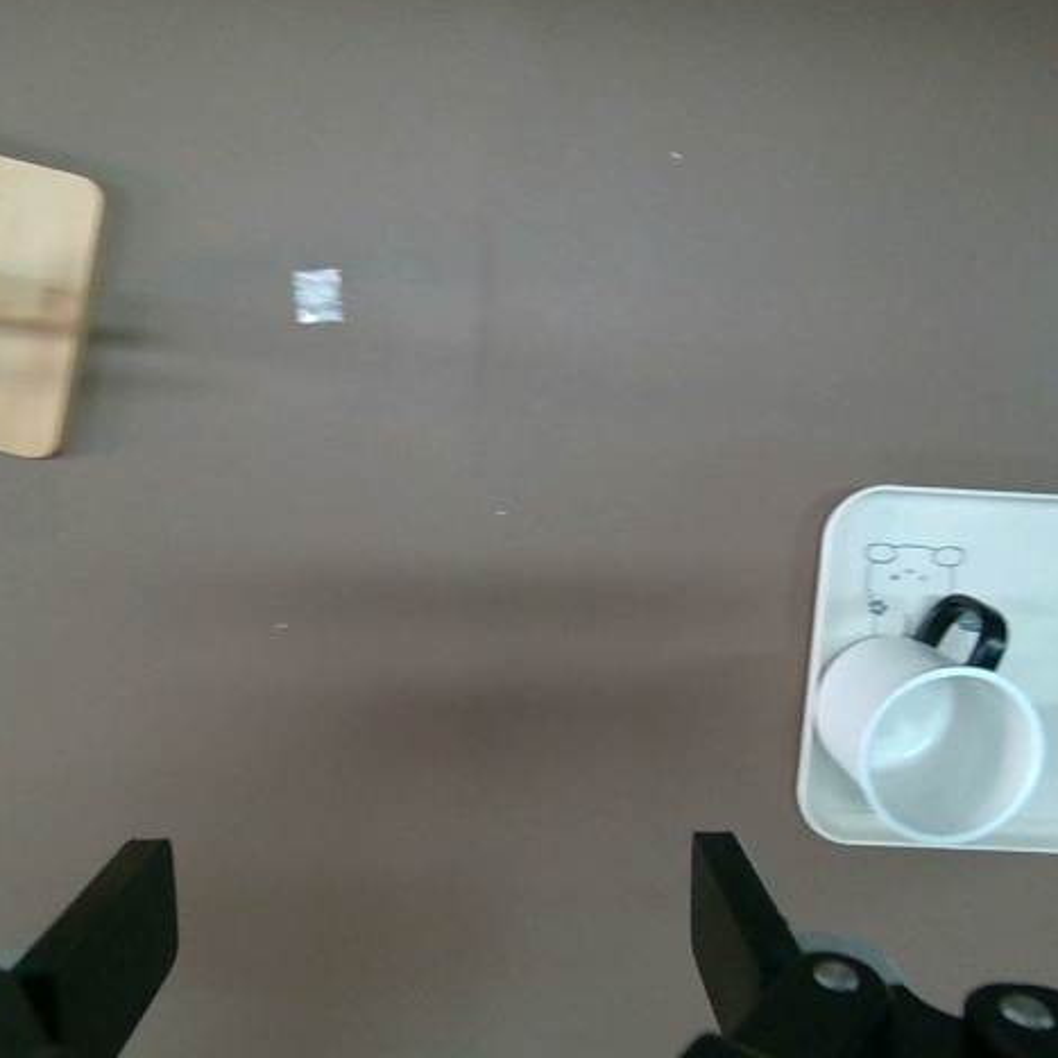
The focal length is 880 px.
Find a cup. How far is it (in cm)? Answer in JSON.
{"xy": [932, 730], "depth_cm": 51.7}
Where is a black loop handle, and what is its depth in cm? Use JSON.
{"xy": [948, 610], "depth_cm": 49.4}
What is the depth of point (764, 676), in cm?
53.1
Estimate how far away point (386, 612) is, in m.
0.52
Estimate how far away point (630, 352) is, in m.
0.51
